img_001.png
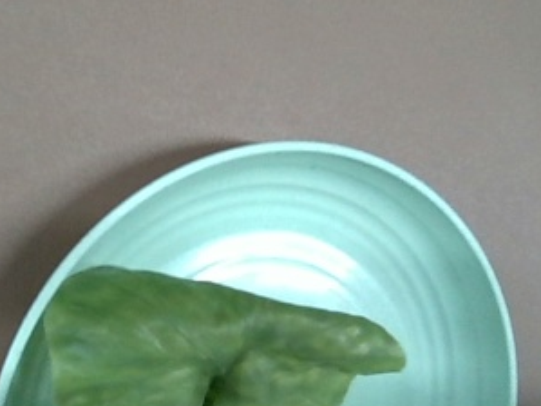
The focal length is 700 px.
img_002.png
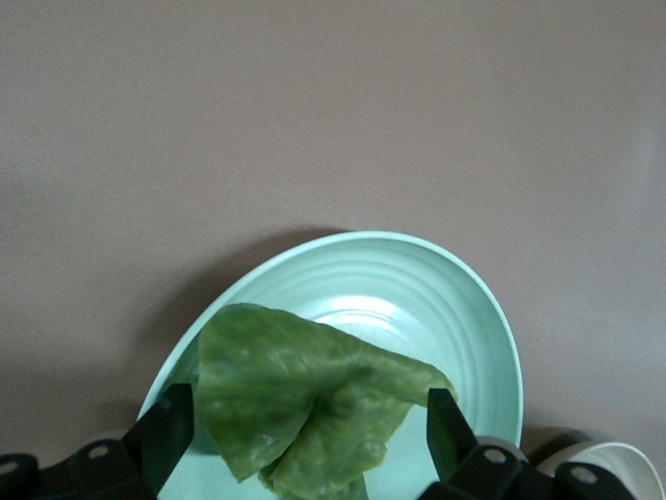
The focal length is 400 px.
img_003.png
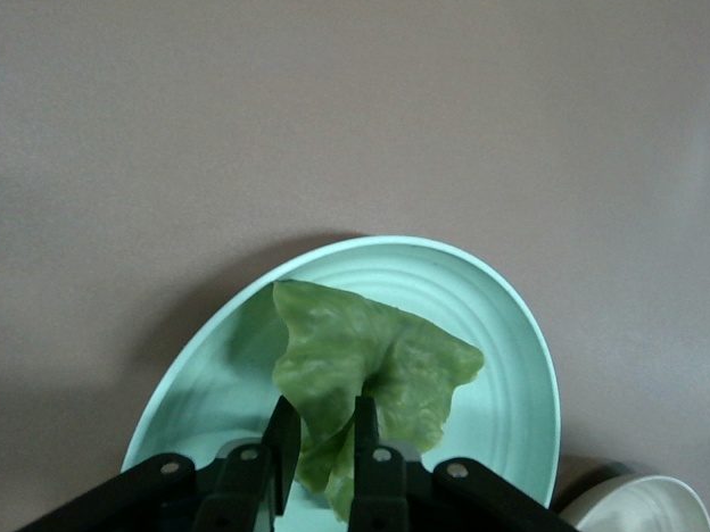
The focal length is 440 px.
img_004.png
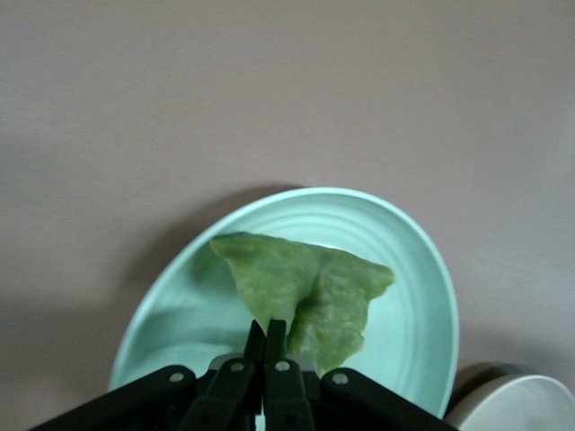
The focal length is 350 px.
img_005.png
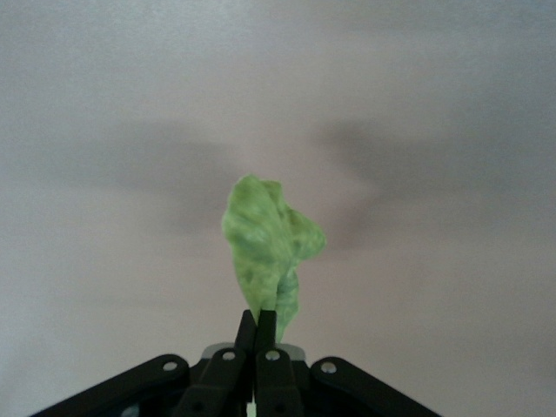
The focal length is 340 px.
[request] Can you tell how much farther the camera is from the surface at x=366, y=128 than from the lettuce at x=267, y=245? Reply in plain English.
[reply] by 11.7 cm
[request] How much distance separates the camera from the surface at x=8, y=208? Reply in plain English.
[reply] 34.2 cm.
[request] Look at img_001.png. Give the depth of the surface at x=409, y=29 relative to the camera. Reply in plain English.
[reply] It's about 28.2 cm away.
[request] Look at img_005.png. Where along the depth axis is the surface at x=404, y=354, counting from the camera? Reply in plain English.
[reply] 42.5 cm or so.
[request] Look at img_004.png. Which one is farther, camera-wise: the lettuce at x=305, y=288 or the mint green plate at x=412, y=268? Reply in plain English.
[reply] The mint green plate is further.
